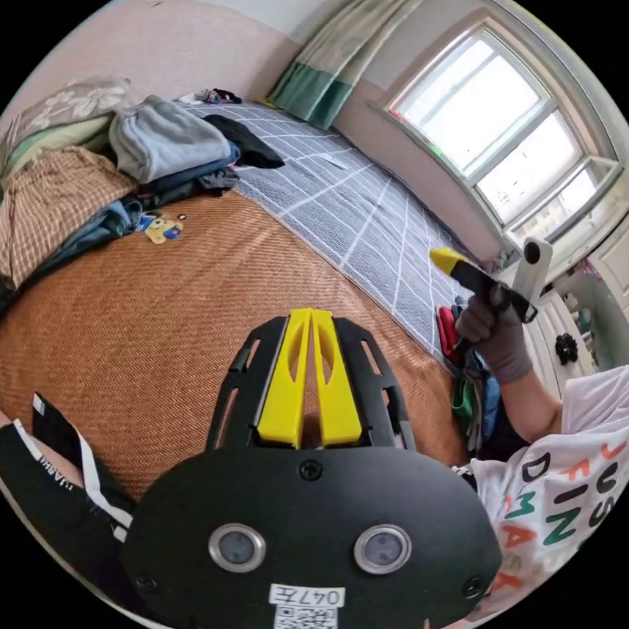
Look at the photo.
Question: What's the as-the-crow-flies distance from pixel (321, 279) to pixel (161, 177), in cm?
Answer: 40.7 centimetres.

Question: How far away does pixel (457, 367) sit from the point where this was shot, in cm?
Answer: 64.8 centimetres.

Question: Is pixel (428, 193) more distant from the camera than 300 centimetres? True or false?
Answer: False.

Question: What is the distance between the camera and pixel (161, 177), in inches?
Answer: 10.6 inches.

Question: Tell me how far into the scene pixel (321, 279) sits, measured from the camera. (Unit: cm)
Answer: 47.2 centimetres.

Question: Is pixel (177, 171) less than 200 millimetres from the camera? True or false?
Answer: False.

